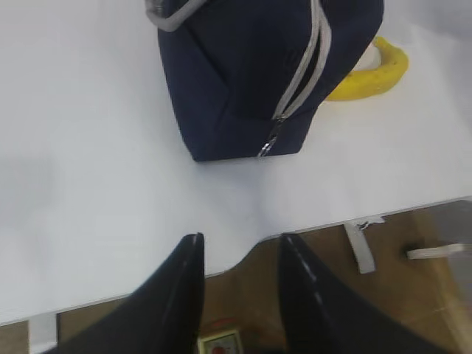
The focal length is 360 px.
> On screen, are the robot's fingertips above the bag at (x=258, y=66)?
no
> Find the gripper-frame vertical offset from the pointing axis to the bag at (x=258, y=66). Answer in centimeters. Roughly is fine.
up by 4
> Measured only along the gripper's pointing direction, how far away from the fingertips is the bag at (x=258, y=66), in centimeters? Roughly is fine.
20
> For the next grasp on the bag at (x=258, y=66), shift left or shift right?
right
